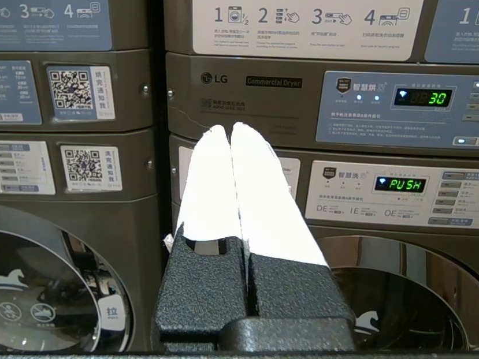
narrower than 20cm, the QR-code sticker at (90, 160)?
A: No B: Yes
B: Yes
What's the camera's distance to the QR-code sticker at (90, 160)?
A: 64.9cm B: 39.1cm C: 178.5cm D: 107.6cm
A: 64.9cm
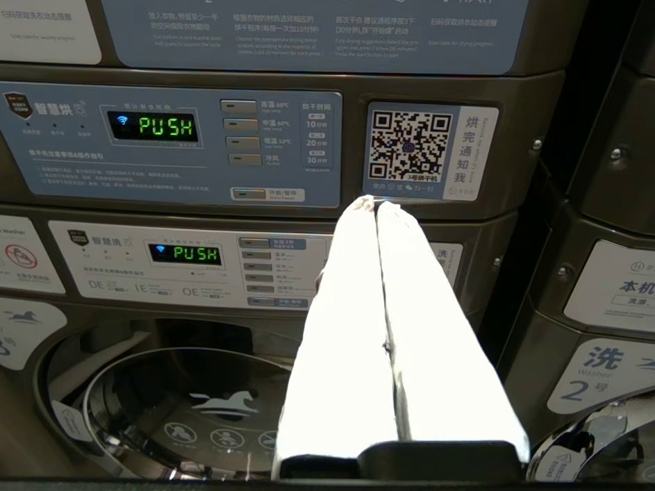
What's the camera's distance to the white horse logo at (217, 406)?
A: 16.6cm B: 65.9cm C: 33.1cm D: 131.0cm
B: 65.9cm
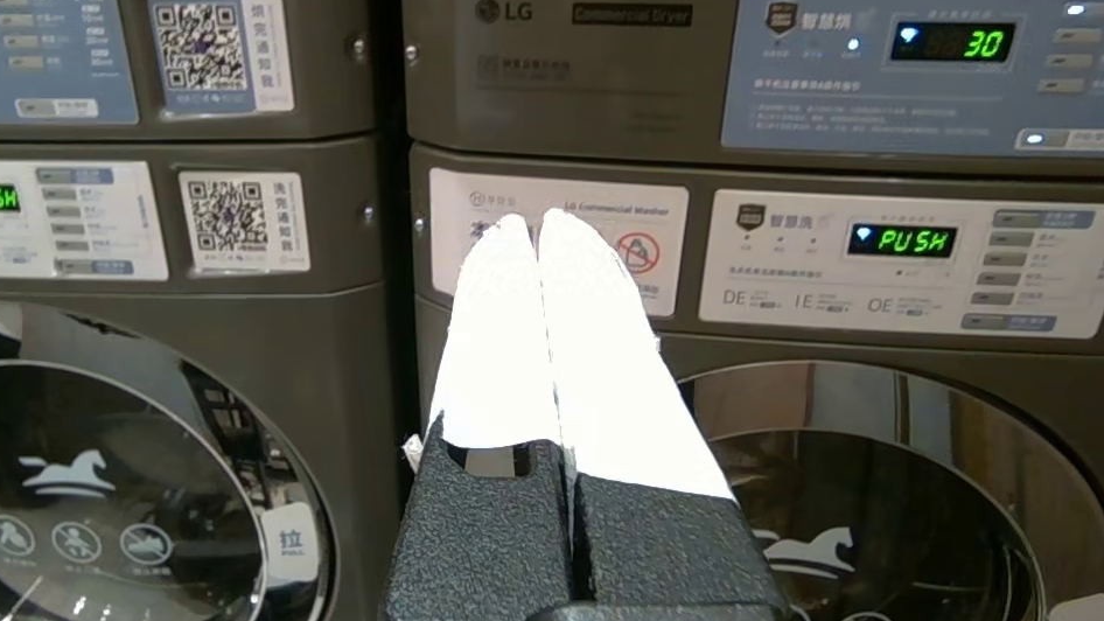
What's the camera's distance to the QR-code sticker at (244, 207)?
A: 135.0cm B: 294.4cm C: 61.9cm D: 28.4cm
C: 61.9cm
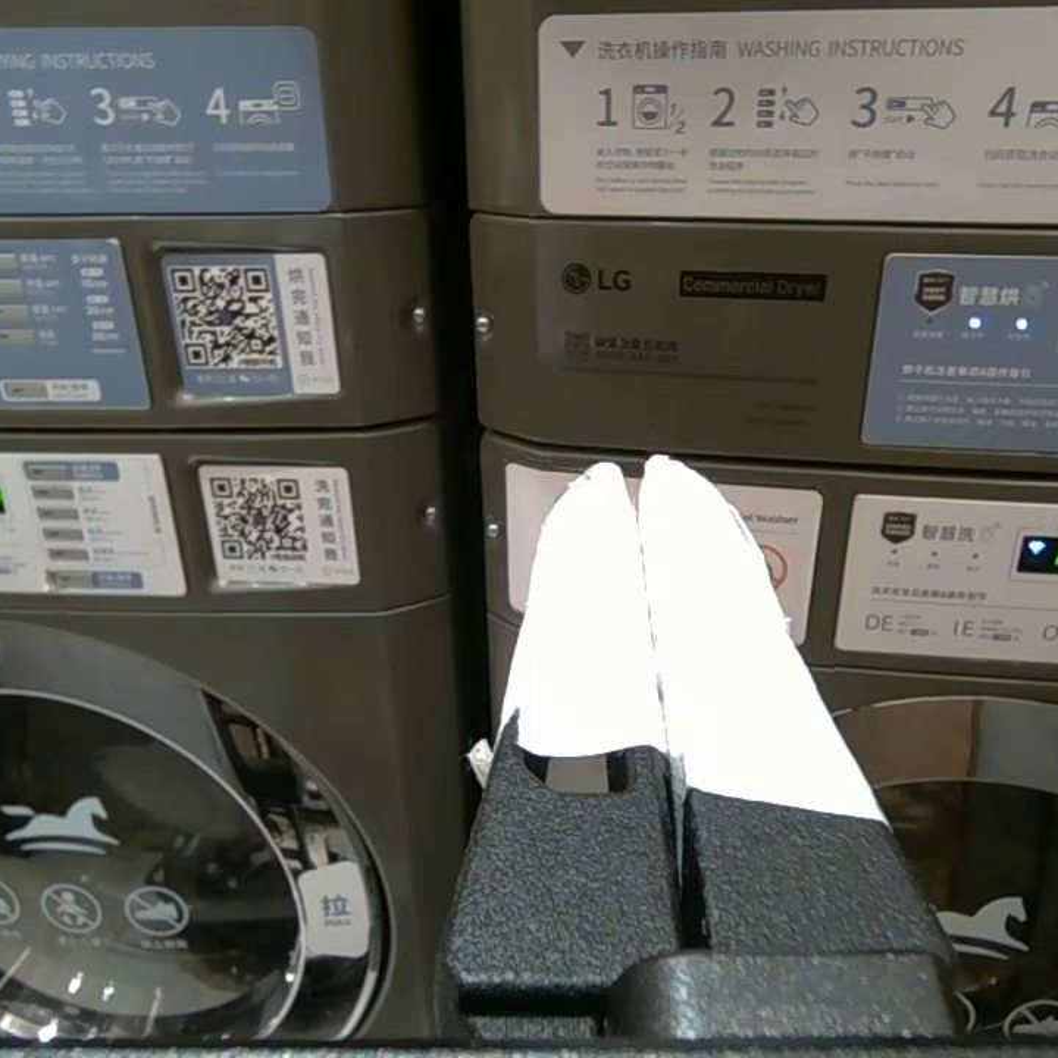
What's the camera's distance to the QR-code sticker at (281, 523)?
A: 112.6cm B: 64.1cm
B: 64.1cm
